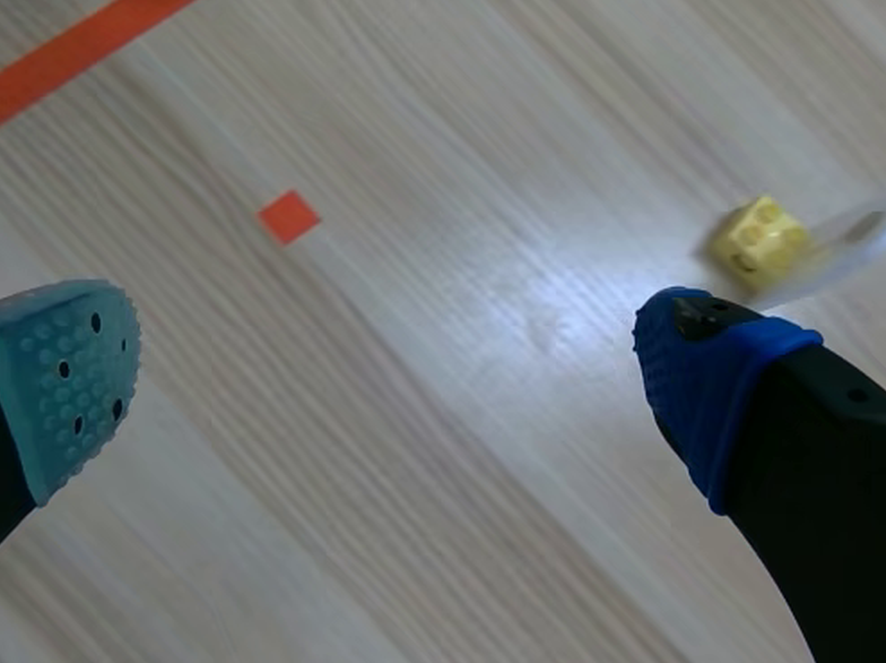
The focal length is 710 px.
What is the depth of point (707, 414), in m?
0.101
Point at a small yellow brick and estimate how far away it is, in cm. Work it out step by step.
Location: (761, 242)
Opposite edges: (733, 275), (788, 213)
Apparent size = sqrt((788 - 733)^2 + (275 - 213)^2) = 83 px
True size: about 4.0 cm
Distance = focal length * true size / apparent size = 710 * 4.0 / 83 = 34.2 cm
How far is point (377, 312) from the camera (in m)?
0.308
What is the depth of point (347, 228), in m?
0.313
